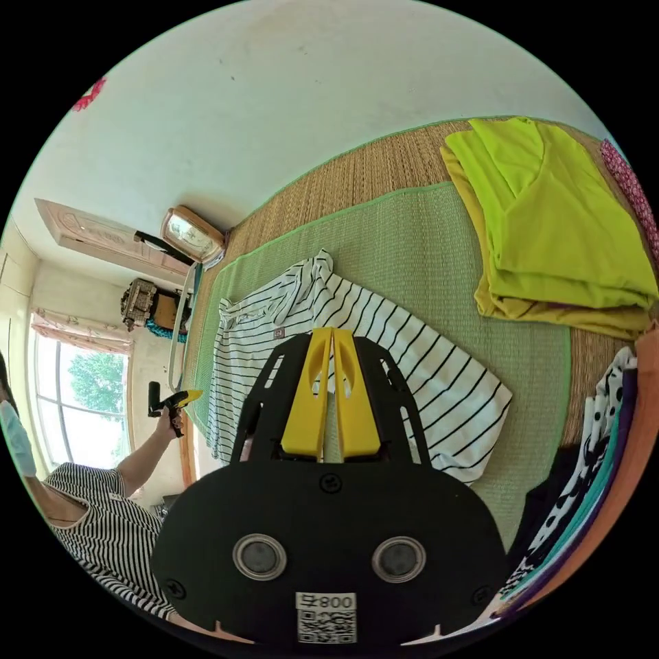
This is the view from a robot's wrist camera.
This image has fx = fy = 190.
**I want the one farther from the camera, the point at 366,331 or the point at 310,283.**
point at 310,283

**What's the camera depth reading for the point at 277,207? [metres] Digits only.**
0.609

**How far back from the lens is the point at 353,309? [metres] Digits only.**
0.341

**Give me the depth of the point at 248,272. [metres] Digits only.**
0.639

